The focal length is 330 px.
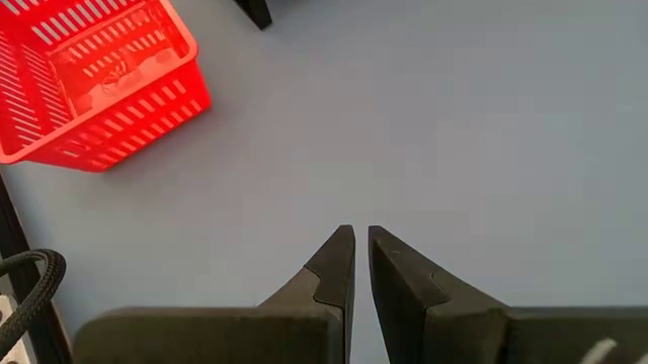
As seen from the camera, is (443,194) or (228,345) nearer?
(228,345)

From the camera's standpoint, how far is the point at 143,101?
7.69 inches

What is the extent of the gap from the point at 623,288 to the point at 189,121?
28.6cm

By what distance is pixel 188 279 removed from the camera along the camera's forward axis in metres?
0.201

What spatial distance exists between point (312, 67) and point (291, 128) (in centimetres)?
5.0

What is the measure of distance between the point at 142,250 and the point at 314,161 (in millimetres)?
124

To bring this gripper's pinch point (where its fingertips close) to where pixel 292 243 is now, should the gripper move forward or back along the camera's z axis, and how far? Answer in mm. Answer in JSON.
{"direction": "forward", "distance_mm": 92}

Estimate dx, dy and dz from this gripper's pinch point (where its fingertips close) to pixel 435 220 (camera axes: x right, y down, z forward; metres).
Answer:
(0.056, 0.002, 0.088)

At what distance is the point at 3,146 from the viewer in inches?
6.97

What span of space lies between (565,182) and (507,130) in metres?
0.046

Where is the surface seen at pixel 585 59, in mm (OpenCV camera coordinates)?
(178, -87, 223)

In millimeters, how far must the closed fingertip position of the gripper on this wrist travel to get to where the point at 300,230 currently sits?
98

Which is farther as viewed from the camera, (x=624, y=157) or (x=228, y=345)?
(x=624, y=157)

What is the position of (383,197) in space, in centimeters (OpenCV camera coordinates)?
(3.5, 0.8, 20.5)

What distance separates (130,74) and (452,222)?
0.261m

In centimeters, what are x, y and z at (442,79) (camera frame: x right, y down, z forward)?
(7.9, -7.3, 22.3)

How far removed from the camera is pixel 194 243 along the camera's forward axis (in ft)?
0.679

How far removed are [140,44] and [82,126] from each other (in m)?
0.116

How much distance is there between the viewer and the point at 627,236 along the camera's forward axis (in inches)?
7.36

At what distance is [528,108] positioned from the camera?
212mm

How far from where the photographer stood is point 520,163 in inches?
7.99

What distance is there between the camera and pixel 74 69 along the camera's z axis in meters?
0.262

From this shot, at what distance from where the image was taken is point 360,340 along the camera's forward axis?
0.565 ft

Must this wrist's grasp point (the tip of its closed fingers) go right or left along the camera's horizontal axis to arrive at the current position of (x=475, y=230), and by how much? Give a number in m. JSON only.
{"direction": "right", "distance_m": 0.078}
